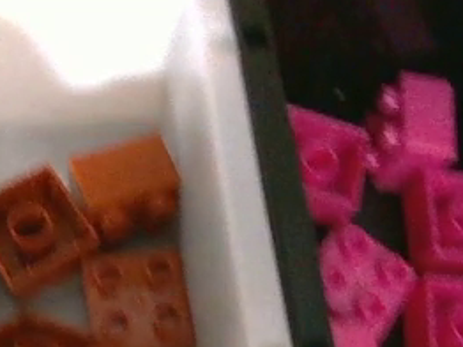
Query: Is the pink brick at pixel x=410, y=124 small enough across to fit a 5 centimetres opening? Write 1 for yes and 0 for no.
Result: 1
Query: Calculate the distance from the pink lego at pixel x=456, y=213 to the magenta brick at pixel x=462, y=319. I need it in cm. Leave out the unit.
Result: 4.0
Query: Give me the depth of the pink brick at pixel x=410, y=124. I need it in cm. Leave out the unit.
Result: 24.3
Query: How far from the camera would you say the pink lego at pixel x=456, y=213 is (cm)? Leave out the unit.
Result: 24.7
